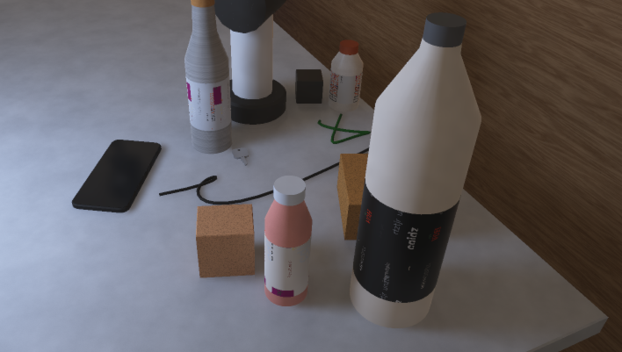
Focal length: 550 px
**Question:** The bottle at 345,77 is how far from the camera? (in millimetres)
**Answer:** 880 mm or so.

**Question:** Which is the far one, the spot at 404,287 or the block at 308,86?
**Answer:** The block at 308,86 is deeper.

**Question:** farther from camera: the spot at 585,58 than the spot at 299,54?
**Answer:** no

